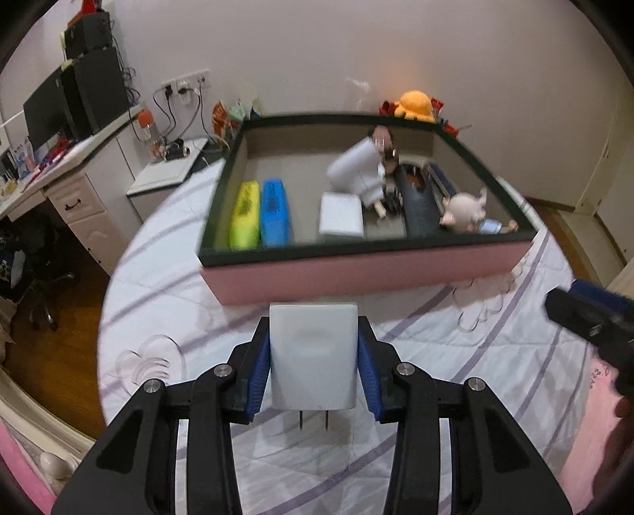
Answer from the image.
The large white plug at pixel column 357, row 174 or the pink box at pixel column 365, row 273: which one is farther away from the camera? the large white plug
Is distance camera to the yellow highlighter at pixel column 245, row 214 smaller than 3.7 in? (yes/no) no
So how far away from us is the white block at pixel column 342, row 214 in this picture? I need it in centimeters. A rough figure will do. 20 cm
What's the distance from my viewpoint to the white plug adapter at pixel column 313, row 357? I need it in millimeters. 100 mm
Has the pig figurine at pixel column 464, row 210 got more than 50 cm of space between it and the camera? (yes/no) no
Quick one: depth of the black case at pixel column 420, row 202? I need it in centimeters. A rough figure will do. 22 cm
